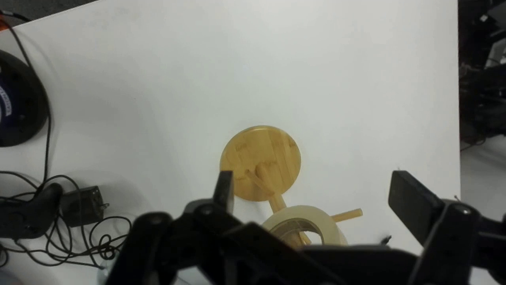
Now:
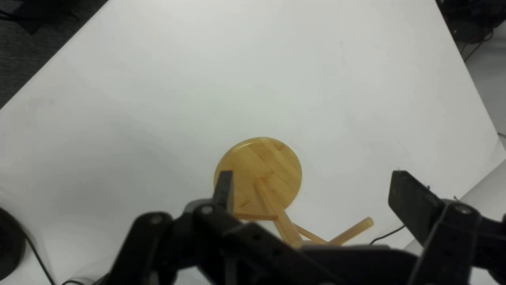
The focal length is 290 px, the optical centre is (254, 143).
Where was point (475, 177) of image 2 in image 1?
hidden
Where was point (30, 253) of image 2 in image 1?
[43, 134]
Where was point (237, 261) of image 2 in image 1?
on the gripper
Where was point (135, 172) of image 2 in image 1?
[167, 109]
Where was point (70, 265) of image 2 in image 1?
[69, 163]
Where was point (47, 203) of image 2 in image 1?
[81, 99]
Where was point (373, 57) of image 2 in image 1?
[395, 107]
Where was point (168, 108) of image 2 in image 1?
[220, 68]
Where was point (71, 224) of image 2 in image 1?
[90, 127]
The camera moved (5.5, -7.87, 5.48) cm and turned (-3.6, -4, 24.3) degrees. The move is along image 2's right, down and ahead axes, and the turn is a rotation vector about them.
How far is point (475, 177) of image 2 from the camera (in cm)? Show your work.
Same point in image 1: hidden, so can't triangulate
Estimated depth: about 67.1 cm
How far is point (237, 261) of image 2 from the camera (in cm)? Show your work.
Same point in image 1: it moves with the camera, so can't triangulate
Estimated depth: about 9.3 cm
